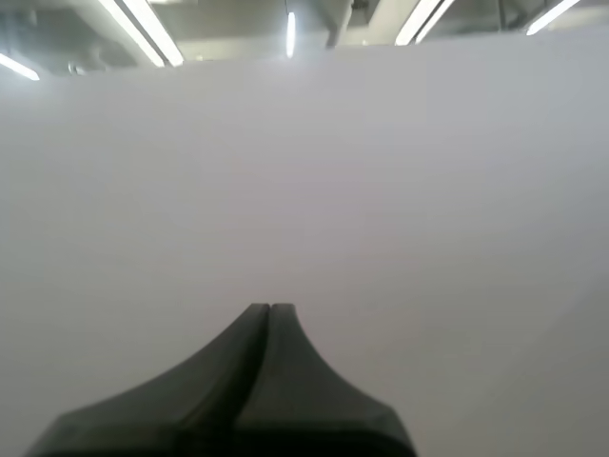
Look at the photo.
- Estimate the camera's range to point 13,197. (in meters)
- Around 0.463 meters
- What depth does the camera see point 589,189 at? (in meters)
- Around 0.500 meters
- What's the 3D distance point 478,165 to point 335,241? (in meters)
- Around 0.214 meters
- Say whether point 383,400 is located less than 0.2 meters from the camera that shot this. Reply YES or NO.
- NO
- Estimate depth: point 363,111. (in meters)
- Around 0.471 meters
- What's the depth of point 272,200 in this frame? (in meters)
- Around 0.473 meters
